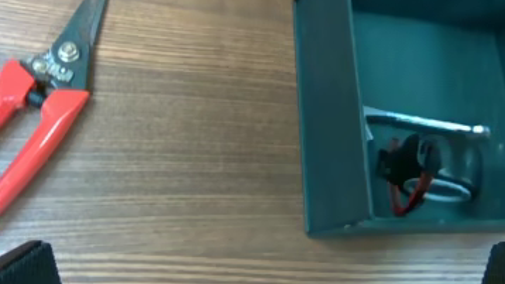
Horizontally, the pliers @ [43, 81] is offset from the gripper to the left.
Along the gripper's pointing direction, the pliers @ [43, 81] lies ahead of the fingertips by eighteen centimetres.
